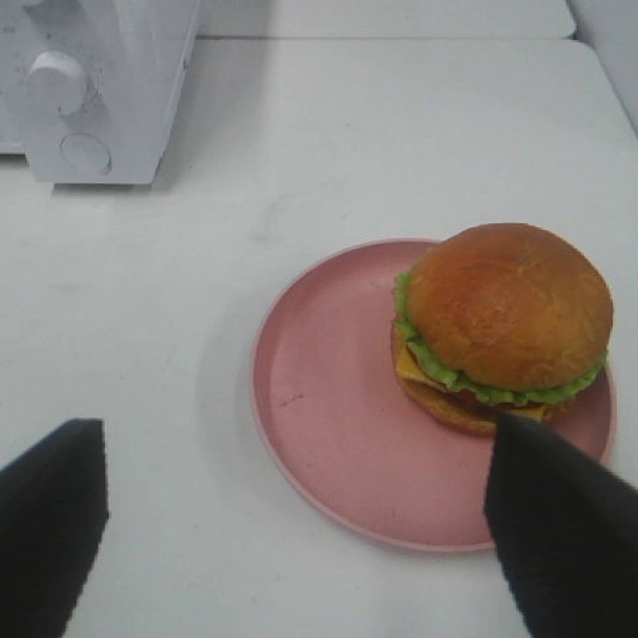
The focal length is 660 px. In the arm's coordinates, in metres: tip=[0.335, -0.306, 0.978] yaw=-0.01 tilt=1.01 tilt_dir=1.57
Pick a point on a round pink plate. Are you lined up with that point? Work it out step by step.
Round pink plate: at (336, 400)
Going straight down, the gripper lands: below the image
Offset right in the image ≈ 0.026 m
Offset up in the image ≈ 0.143 m
Image right, in the arm's axes = (cos(yaw), sin(yaw)) = (cos(-0.01), sin(-0.01)) = (1.000, -0.010)
Image up, in the arm's axes = (-sin(yaw), cos(yaw)) = (0.010, 1.000)
Move = offset right × image right + offset up × image up = 0.026 × (1.000, -0.010) + 0.143 × (0.010, 1.000) = (0.027, 0.143) m
New position = tip + move = (0.335, -0.306) + (0.027, 0.143) = (0.362, -0.163) m
Length of the move = √(0.027² + 0.143²) = 0.146 m
Lined up (within 0.02 m)? 0.146 ≥ 0.02, so no
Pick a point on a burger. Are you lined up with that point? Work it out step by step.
Burger: at (503, 326)
Going straight down, the gripper lands: below the image
Offset right in the image ≈ 0.102 m
Offset up in the image ≈ 0.134 m
Image right, in the arm's axes = (cos(yaw), sin(yaw)) = (cos(-0.01), sin(-0.01)) = (1.000, -0.010)
Image up, in the arm's axes = (-sin(yaw), cos(yaw)) = (0.010, 1.000)
Move = offset right × image right + offset up × image up = 0.102 × (1.000, -0.010) + 0.134 × (0.010, 1.000) = (0.103, 0.133) m
New position = tip + move = (0.335, -0.306) + (0.103, 0.133) = (0.438, -0.173) m
Length of the move = √(0.103² + 0.133²) = 0.168 m
Lined up (within 0.02 m)? 0.168 ≥ 0.02, so no
